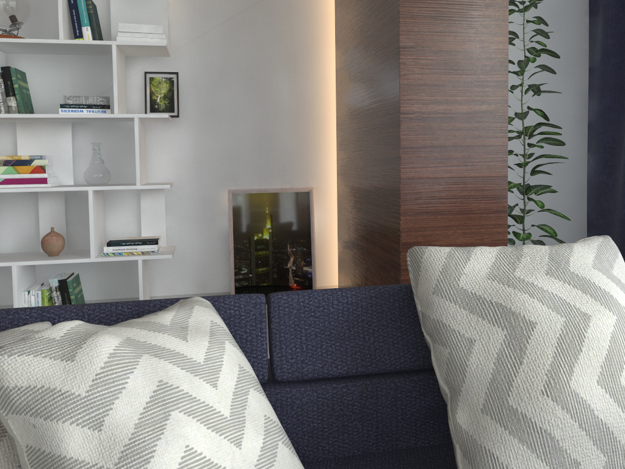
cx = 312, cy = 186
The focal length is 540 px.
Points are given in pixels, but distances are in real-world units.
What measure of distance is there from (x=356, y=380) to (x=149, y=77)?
7.84 ft

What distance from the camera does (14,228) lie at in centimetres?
290

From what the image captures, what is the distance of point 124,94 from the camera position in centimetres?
289

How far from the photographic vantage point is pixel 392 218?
85.8 inches

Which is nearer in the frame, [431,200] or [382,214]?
[431,200]

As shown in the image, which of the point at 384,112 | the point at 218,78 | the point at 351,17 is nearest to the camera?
the point at 384,112

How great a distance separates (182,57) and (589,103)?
2495 mm

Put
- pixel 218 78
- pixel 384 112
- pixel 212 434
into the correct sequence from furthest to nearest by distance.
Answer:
pixel 218 78
pixel 384 112
pixel 212 434

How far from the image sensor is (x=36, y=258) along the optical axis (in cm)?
272

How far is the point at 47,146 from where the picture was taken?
2882 mm

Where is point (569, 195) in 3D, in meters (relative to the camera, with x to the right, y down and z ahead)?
(1.61, 0.06, 3.39)

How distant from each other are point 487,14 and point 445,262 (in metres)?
1.44

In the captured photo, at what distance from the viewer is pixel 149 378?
28.5 inches

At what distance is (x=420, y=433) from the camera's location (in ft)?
3.47

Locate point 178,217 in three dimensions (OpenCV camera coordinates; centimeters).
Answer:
(-76, 17, 306)

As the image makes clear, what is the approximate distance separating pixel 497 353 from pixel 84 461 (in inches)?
24.8

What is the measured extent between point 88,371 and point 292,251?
2.48 meters

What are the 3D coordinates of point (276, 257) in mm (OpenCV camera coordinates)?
(-208, 413, 3136)

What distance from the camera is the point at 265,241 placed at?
3128 millimetres

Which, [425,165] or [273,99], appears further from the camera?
[273,99]

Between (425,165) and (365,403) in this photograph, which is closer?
(365,403)

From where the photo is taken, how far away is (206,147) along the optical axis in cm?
307

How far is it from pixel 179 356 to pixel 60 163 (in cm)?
243
